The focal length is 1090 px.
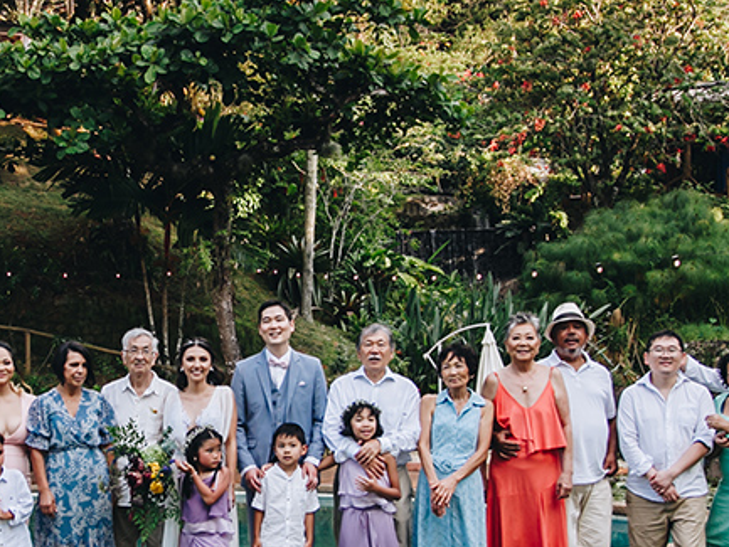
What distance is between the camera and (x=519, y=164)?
18.4 meters

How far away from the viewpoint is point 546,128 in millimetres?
17824

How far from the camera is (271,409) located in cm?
585

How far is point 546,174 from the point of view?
19073mm

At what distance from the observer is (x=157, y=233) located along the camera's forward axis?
1643 cm

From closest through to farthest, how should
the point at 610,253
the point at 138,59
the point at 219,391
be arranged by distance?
the point at 219,391, the point at 138,59, the point at 610,253

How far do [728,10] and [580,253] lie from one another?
479 centimetres

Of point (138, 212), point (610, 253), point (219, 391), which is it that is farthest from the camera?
point (610, 253)

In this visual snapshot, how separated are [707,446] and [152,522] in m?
2.75

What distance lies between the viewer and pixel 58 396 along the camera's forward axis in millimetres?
5367

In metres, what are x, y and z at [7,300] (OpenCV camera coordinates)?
(-4.85, 0.33, 14.40)

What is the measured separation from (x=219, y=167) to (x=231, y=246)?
1597 mm

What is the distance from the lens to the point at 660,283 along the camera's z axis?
51.6ft

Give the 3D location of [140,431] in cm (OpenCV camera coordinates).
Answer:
(-113, 80, 542)

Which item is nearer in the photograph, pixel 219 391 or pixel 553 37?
pixel 219 391

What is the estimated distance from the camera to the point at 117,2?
52.8ft

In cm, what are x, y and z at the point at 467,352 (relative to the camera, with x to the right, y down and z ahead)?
(50, 41, 571)

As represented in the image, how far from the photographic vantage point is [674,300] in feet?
52.4

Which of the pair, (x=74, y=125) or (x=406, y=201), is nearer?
(x=74, y=125)

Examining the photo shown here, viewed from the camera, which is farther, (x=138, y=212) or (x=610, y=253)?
(x=610, y=253)

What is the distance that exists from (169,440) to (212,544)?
585mm

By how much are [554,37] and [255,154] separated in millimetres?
6920

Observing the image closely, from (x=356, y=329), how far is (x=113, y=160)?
4347 millimetres
